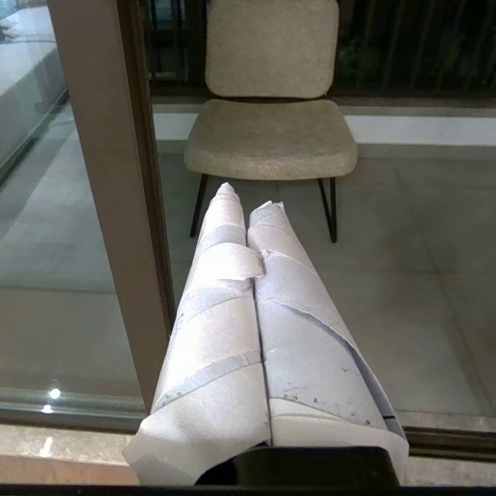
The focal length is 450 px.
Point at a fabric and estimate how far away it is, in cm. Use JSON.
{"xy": [271, 142], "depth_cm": 174.7}
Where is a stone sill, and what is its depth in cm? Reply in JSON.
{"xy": [400, 107], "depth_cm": 222.0}
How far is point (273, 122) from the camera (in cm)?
187.8
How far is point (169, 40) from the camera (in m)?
2.229
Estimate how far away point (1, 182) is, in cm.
72.7
